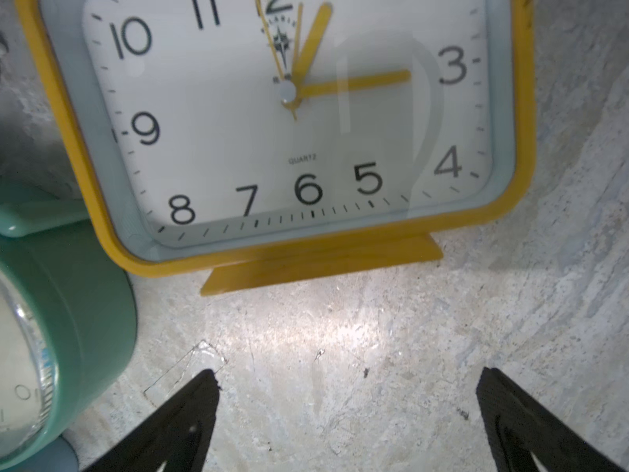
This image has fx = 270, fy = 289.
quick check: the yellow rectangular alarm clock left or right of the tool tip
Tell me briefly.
For the yellow rectangular alarm clock, it's left.
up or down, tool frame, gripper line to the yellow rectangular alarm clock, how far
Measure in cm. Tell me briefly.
Should be 7.4 centimeters up.
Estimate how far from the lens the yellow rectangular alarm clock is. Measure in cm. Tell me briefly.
Roughly 10.0 centimeters from the viewpoint.
